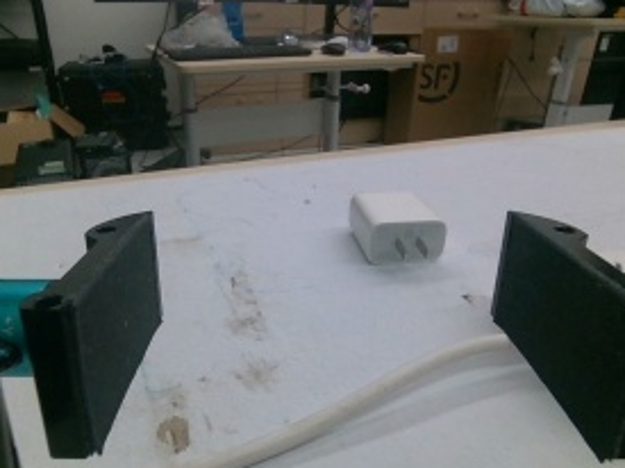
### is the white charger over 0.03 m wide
yes

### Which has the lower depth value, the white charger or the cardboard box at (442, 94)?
The white charger sits closer.

